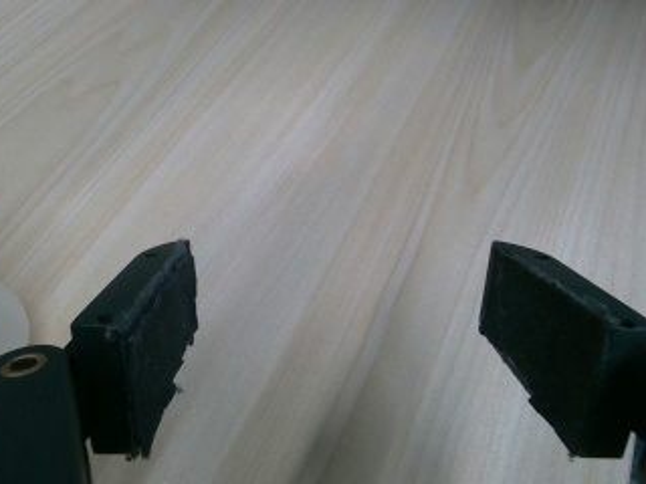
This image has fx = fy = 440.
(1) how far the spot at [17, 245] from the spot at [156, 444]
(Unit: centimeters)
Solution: Straight line: 9.4 centimeters.
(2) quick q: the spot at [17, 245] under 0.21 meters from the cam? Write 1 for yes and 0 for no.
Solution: 1
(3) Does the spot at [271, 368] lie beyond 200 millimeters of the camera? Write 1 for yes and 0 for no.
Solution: 0
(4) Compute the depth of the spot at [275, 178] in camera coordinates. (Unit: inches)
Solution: Roughly 7.1 inches.
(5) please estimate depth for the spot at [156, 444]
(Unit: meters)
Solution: Roughly 0.131 meters from the viewpoint.
